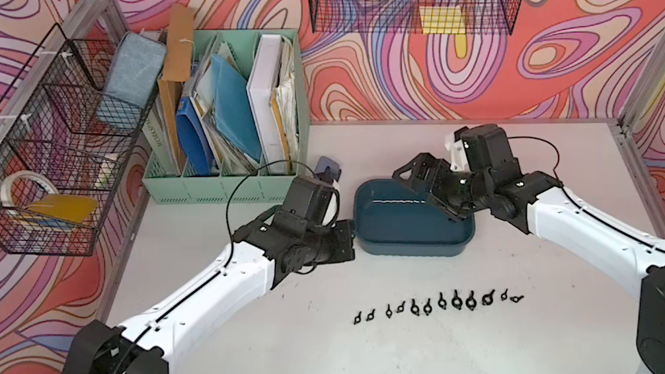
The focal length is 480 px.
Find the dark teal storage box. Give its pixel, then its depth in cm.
(389, 221), 104.3 cm
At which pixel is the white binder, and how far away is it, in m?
(272, 77), 0.943 m
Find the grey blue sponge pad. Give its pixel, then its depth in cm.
(138, 59), 82.0 cm
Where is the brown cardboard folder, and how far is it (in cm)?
(178, 69), 85.7 cm
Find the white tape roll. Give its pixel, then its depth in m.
(24, 174), 0.715 m
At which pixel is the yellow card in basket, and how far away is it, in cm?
(75, 209), 68.9 cm
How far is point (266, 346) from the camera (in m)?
0.883
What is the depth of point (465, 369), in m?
0.852
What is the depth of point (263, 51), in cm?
99.7
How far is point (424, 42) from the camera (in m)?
1.099
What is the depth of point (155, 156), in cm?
105.6
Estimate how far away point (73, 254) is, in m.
0.697
